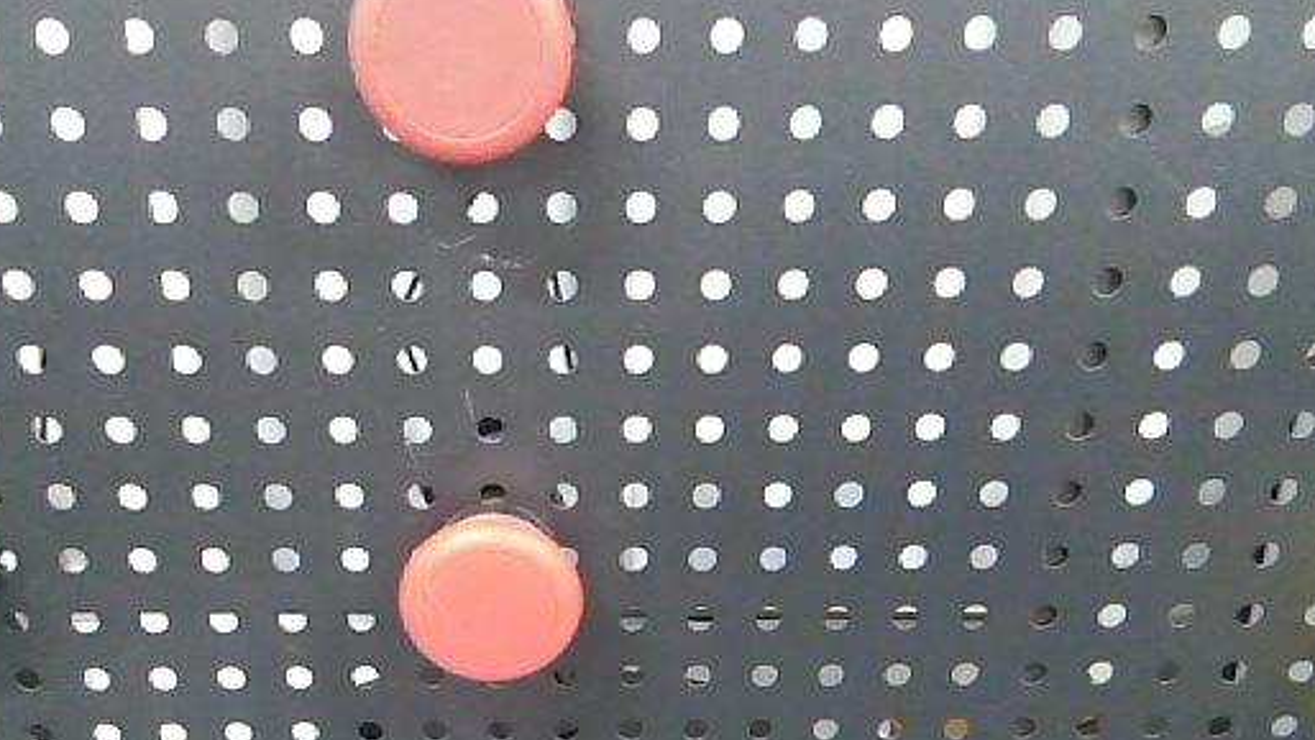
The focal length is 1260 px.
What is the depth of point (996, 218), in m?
0.253
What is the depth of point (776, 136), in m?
0.246
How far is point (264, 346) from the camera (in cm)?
26.1
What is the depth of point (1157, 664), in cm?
30.0
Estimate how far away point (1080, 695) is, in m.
0.304
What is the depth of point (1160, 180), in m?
0.250
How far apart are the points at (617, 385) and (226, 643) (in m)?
0.111
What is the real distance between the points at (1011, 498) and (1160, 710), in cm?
7.2
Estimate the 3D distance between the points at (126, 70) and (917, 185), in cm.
15.5
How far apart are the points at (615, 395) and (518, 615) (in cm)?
5.1
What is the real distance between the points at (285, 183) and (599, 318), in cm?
6.8
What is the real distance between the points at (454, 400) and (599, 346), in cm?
3.3
